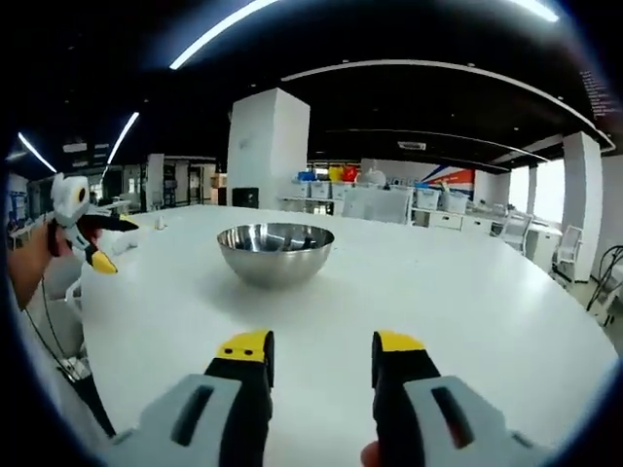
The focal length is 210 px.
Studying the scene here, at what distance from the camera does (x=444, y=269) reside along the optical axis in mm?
437

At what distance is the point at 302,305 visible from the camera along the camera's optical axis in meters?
0.296

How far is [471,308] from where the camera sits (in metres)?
0.262

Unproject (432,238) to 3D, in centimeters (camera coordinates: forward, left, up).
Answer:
(75.9, -46.1, -1.9)

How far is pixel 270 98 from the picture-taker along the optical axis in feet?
8.601

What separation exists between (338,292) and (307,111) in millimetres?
3803

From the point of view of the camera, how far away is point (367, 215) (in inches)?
59.10

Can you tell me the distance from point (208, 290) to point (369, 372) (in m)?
0.283

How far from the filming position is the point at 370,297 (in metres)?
0.326

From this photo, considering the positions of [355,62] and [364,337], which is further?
[355,62]

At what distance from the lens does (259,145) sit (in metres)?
2.799

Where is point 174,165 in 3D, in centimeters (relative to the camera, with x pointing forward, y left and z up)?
(468.4, 428.0, 200.6)

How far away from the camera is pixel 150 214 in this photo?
3.857 feet

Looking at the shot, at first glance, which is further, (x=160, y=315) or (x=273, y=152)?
(x=273, y=152)

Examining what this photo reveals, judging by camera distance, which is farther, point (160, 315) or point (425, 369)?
point (160, 315)

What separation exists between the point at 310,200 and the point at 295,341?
2684mm

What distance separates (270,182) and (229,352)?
9.556 feet

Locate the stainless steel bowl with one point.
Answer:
(276, 251)
